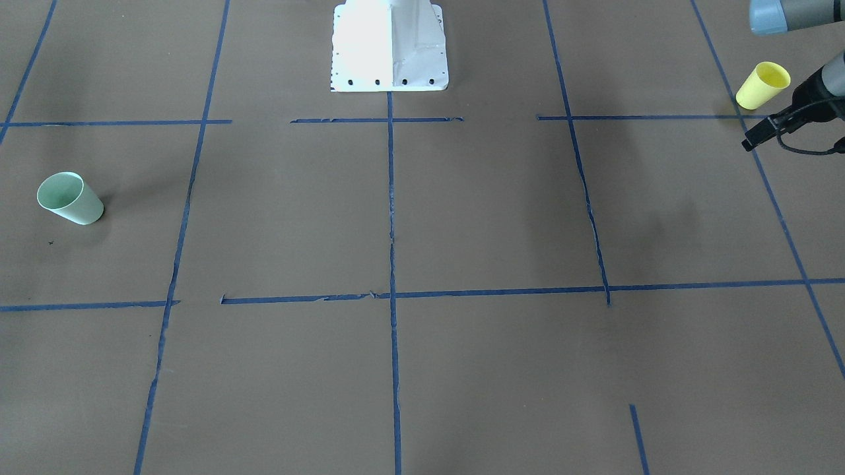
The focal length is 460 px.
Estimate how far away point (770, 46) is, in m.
1.143
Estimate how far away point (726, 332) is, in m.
0.832
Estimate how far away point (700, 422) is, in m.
0.763
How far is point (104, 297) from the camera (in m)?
0.812
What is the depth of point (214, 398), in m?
0.753
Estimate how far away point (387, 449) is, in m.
0.729
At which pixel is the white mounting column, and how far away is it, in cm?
(378, 45), 100.4 cm
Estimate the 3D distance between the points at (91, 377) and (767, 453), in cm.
112.5
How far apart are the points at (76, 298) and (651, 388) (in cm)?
101.9
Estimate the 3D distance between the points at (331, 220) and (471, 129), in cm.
36.8
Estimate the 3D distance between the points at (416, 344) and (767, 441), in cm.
60.5
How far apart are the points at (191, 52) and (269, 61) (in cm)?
18.0
